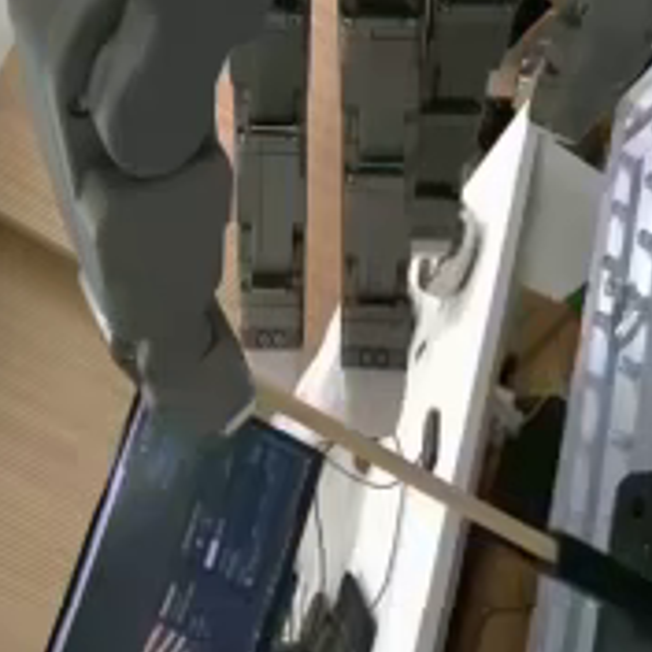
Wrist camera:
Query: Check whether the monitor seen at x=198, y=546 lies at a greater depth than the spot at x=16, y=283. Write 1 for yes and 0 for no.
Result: 0
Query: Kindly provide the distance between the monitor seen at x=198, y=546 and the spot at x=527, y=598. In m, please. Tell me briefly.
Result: Going straight from the monitor seen at x=198, y=546 to the spot at x=527, y=598 covers 1.079m.
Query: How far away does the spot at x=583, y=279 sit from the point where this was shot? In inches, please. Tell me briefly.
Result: From the lens, the spot at x=583, y=279 is about 25.4in away.
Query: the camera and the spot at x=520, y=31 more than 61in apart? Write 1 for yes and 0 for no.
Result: 1
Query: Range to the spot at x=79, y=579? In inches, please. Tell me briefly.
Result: The depth of the spot at x=79, y=579 is 32.7in.
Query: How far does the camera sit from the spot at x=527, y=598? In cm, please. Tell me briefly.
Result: Along the camera's viewing axis, the spot at x=527, y=598 is 147.3cm out.
